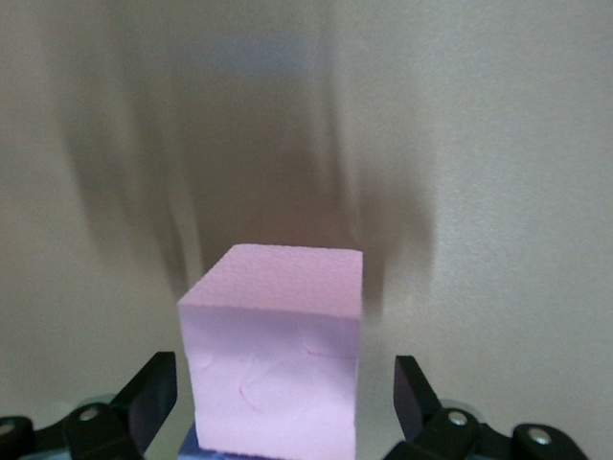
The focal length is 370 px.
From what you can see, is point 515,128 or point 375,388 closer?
point 515,128

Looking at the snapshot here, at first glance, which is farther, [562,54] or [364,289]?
[364,289]

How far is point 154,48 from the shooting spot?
0.490ft

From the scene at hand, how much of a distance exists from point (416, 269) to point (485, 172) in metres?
0.050

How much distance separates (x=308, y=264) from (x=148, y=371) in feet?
0.228

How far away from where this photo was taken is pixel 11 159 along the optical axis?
0.570ft

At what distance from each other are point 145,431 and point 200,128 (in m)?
0.116

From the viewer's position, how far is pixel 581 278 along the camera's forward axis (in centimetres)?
15.6

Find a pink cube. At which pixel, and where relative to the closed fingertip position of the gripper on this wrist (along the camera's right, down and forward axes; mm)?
(274, 359), offset (-1, -22, -45)

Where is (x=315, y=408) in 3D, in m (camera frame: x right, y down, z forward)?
(0.002, 0.058, 0.123)

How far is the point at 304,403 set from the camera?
0.123m

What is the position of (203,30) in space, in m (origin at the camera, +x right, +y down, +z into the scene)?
(-0.042, -0.080, 0.145)

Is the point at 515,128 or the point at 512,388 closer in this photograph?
the point at 515,128

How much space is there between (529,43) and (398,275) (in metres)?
0.101

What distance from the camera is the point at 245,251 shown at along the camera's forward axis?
6.31 inches

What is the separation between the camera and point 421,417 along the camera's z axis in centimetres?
11.5

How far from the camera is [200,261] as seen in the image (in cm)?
17.8

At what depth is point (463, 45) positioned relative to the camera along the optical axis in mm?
135
